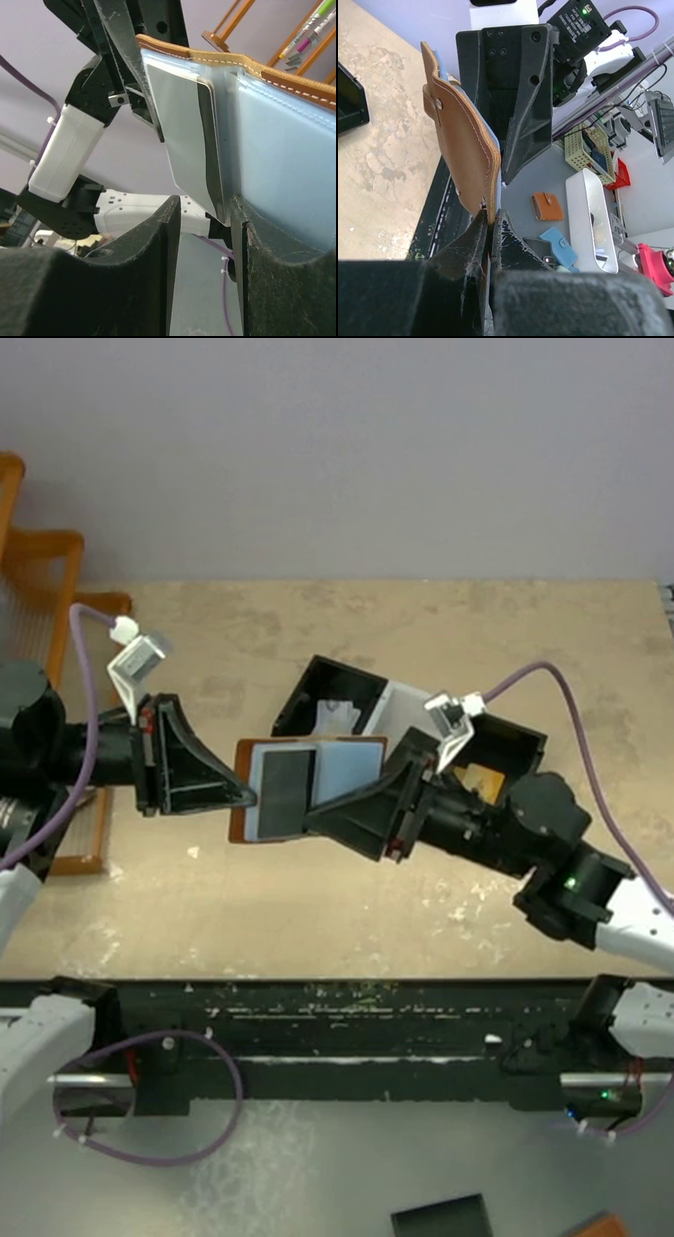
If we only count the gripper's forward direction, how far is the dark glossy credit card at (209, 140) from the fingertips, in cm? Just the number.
1.2
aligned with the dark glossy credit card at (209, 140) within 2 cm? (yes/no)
No.
